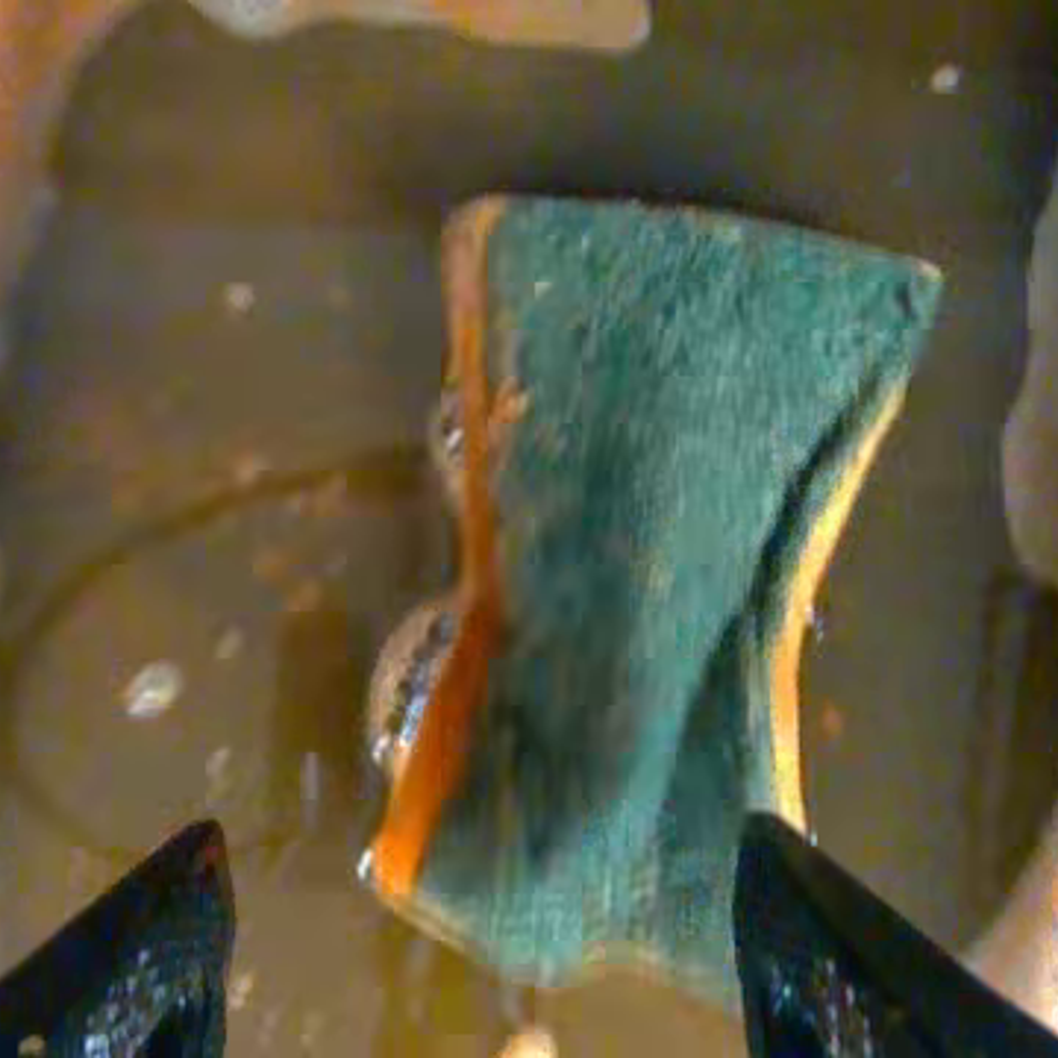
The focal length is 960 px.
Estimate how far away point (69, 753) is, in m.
0.14
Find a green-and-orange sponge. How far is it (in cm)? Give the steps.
Position in the image: (650, 589)
Edges: (572, 980), (701, 209)
Apparent size = sqrt((701 - 572)^2 + (980 - 209)^2) = 782 px
Real size: about 10.2 cm
Distance from the camera = focal length * real size / apparent size = 960 * 10.2 / 782 = 12.5 cm
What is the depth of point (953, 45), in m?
0.13
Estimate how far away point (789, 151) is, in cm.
13.4
